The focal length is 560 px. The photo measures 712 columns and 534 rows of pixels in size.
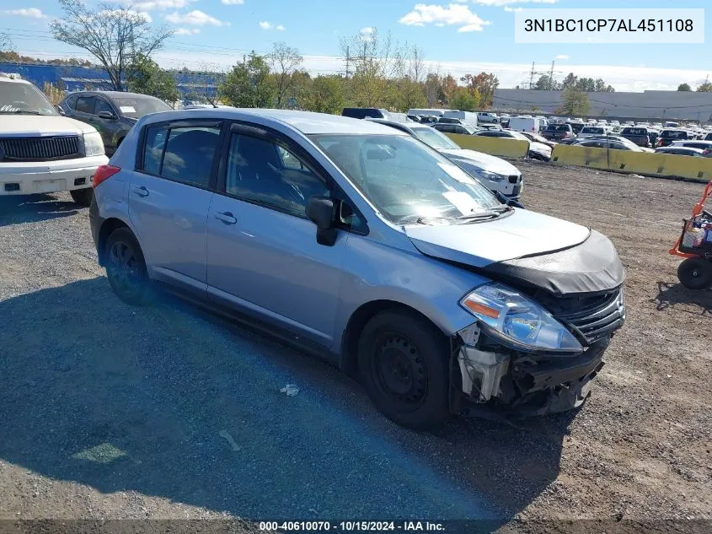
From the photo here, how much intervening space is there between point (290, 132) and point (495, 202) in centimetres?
169

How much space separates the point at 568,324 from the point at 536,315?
0.70 ft

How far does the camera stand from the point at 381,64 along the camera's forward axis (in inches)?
1754

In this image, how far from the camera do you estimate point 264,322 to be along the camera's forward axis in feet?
13.3

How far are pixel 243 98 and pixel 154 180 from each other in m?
25.8

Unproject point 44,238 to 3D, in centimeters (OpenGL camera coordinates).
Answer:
(-408, 37, -734)

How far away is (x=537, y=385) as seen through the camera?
305 cm

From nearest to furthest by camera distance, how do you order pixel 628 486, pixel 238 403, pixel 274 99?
pixel 628 486 < pixel 238 403 < pixel 274 99

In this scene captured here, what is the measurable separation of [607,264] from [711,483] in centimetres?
135

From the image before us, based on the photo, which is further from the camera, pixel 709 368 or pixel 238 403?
pixel 709 368

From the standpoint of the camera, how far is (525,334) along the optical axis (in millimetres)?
2969

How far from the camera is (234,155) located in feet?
13.9

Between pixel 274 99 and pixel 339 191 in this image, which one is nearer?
pixel 339 191

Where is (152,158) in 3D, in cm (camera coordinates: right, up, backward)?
(-178, 95, -489)

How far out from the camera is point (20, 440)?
10.6 feet

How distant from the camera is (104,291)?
5535mm

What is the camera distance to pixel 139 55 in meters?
30.4

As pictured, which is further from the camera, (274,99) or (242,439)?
(274,99)

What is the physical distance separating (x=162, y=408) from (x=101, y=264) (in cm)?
236

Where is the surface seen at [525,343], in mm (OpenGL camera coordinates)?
(889, -403, -2947)

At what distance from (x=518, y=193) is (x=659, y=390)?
792 cm

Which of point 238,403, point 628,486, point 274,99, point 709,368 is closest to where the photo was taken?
point 628,486

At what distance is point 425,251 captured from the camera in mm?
3250
